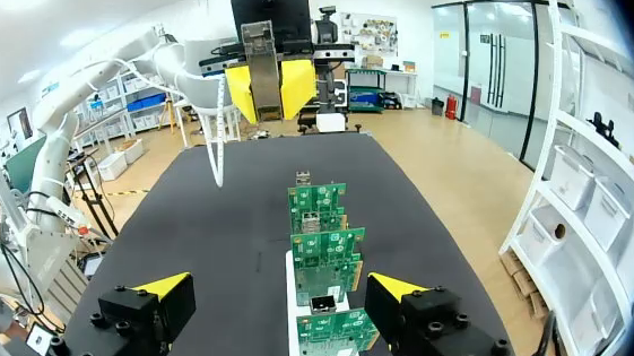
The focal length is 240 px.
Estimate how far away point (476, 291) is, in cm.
25.4
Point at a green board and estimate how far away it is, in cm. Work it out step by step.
Position in the image: (310, 201)
Endpoints: (290, 210), (343, 207)
Size in pixels = √((343 − 290)² + (210 − 207)²) = 53 px
True size ≈ 6.2 cm
Distance = focal length × true size / size in pixels = 240 × 6.2 / 53 = 28.1 cm
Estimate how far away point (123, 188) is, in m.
2.23
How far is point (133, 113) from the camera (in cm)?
400.8
